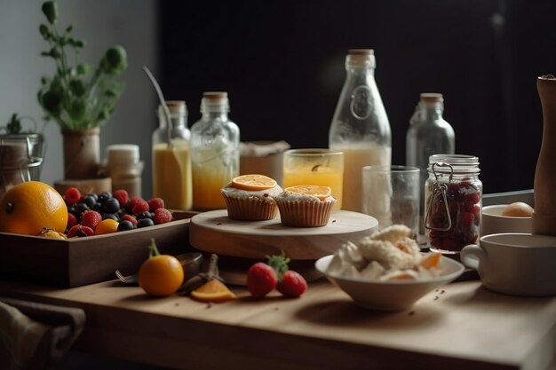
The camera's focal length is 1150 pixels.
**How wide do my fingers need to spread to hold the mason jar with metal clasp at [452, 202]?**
In reality, the mason jar with metal clasp at [452, 202] is 0.2 ft wide.

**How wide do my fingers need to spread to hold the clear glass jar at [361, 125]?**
In reality, the clear glass jar at [361, 125] is 0.3 ft wide.

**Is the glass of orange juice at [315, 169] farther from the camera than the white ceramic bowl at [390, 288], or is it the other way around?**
In this photo, of the glass of orange juice at [315, 169] and the white ceramic bowl at [390, 288], the more distant one is the glass of orange juice.

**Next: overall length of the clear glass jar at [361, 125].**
A ruler laid along the clear glass jar at [361, 125] would read about 0.8 ft.

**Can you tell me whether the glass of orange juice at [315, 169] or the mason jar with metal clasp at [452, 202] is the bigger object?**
Going by longest dimension, the larger of the glass of orange juice at [315, 169] and the mason jar with metal clasp at [452, 202] is the mason jar with metal clasp.

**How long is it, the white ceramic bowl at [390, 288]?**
The longest measurement of the white ceramic bowl at [390, 288] is around 0.5 ft.

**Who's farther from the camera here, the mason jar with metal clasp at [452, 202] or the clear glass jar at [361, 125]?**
Ranking the mason jar with metal clasp at [452, 202] and the clear glass jar at [361, 125] by depth, the farther comes out as the clear glass jar.

